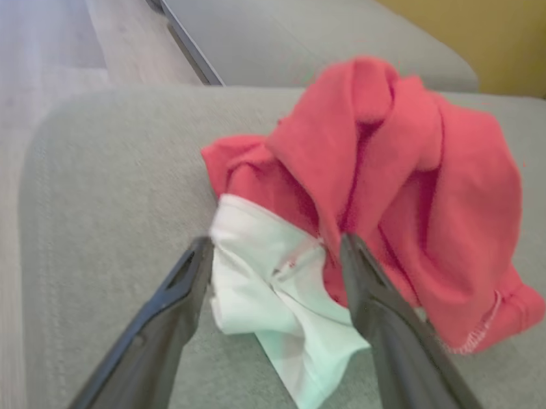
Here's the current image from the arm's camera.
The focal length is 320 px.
[request] For point (260,124) and point (415,49), which is farther from the camera?
[reply] point (415,49)
[request] How far away does point (166,189) sit from the point where this was shot?
[reply] 24.4 centimetres
[request] Is point (103,392) nearer to the point the photo was taken from than point (103,11)? Answer yes or no.
[reply] yes
[request] From point (244,226), how far is point (103,392)?
[reply] 10.4 centimetres
